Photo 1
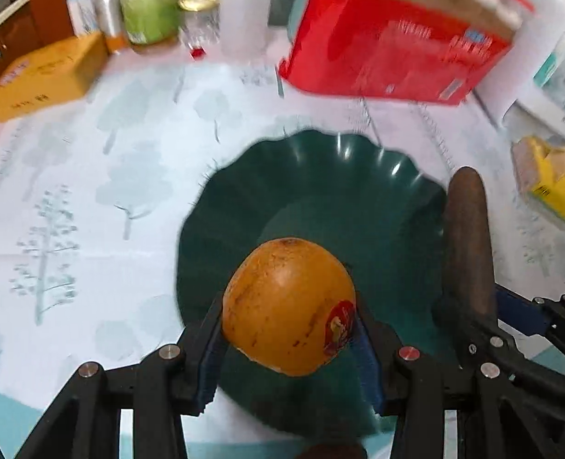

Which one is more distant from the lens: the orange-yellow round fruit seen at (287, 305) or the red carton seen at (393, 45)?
the red carton
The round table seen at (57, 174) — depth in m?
0.210 m
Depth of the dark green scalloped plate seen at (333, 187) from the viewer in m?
0.234 m
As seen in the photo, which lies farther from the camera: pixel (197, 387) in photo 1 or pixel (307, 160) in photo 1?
pixel (307, 160) in photo 1
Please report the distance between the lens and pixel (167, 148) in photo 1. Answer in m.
0.237 m
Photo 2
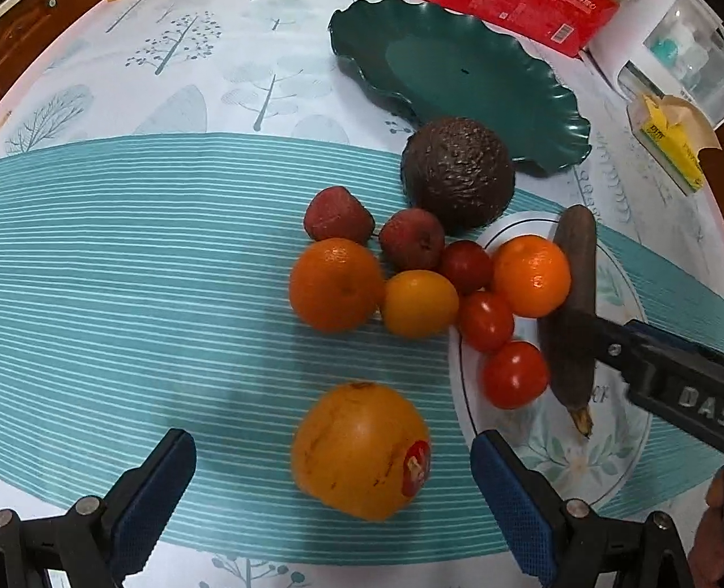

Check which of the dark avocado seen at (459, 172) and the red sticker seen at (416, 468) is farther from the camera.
the dark avocado
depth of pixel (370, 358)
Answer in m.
0.161 m
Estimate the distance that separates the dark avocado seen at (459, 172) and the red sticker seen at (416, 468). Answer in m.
0.124 m
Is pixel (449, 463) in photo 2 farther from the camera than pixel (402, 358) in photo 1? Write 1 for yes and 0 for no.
1
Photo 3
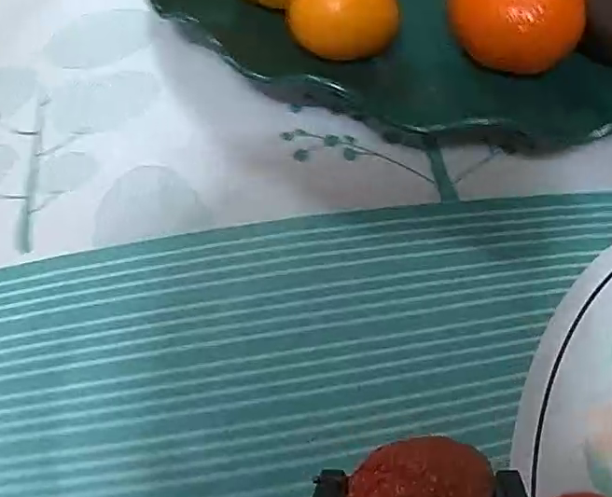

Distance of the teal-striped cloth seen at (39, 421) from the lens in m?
0.134 m
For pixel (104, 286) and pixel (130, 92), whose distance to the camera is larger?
pixel (130, 92)
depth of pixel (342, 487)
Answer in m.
0.104 m
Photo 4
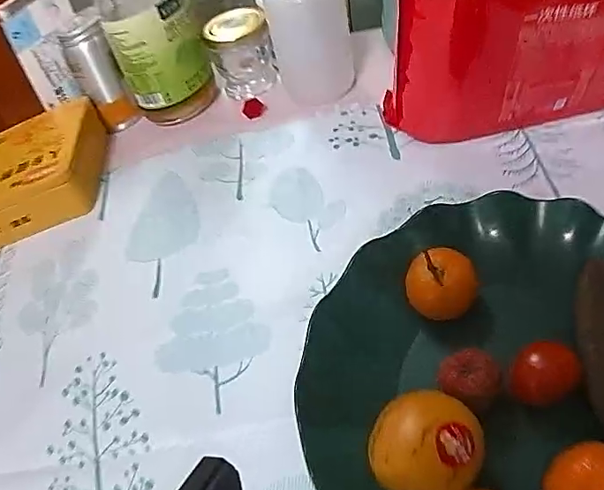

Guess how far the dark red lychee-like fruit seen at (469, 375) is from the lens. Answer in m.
0.243 m
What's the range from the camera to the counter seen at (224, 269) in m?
0.355 m
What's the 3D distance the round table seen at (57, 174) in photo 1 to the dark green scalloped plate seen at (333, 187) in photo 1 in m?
0.267 m
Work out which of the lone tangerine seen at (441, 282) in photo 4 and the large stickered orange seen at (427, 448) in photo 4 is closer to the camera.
the large stickered orange
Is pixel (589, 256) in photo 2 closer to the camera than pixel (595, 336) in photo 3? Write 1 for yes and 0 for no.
0
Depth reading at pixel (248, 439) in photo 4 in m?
0.283 m
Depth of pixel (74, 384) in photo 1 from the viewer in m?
0.055 m
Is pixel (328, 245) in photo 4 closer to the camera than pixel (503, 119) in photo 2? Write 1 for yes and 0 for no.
0
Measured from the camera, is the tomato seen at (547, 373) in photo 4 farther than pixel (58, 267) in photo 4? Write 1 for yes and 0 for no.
0
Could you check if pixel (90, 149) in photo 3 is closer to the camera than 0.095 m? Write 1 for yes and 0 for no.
0
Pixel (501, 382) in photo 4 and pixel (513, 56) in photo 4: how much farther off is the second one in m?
0.064 m
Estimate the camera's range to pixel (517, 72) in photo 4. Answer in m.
0.324 m
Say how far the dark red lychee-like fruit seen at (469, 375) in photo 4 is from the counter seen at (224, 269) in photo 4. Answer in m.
0.177 m
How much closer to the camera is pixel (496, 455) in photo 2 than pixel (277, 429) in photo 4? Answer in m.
0.191 m
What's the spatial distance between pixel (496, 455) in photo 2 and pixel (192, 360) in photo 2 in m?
0.130 m
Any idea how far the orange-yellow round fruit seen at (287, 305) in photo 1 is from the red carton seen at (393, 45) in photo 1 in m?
0.266 m
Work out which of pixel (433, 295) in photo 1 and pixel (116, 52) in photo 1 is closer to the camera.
pixel (433, 295) in photo 1
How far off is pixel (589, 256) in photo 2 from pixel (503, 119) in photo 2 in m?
0.136 m
